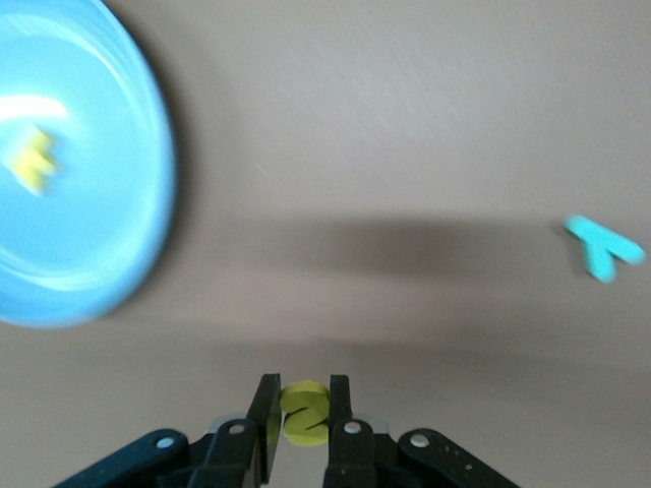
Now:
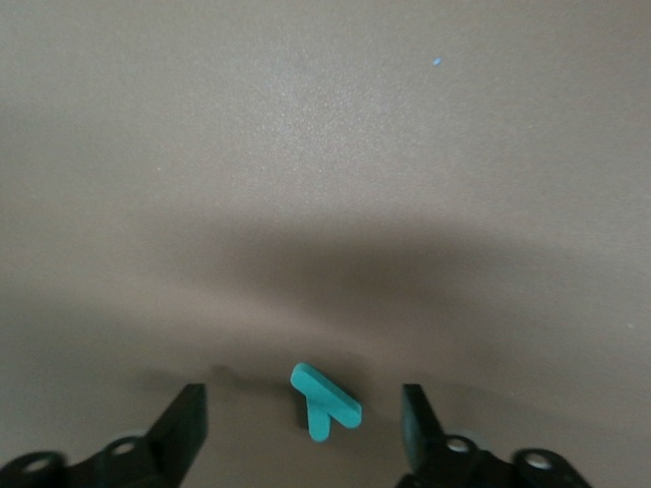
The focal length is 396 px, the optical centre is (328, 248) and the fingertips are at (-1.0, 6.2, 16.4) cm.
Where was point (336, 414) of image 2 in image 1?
[615, 249]
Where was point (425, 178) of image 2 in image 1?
out of view
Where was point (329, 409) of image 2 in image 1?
[606, 245]
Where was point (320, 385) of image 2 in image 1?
[594, 226]
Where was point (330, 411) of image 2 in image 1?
[608, 246]
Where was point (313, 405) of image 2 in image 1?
[591, 243]
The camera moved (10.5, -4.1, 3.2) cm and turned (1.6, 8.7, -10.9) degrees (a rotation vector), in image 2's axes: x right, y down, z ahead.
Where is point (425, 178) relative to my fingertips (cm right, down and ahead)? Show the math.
Same point in image 1: out of view, so can't triangulate
Estimated depth ~ 15.8 cm
Right of the camera = (x - centre x) * depth / focal length = (425 - 328) * 15.8 / 396 = 3.9 cm
Down from the camera = (y - centre y) * depth / focal length = (178 - 248) * 15.8 / 396 = -2.8 cm
Offset = (right, down, depth) - fingertips = (3.9, -2.8, 15.8) - (-1.0, 6.2, 16.4) = (4.9, -9.0, -0.6) cm
Between the fingers? no
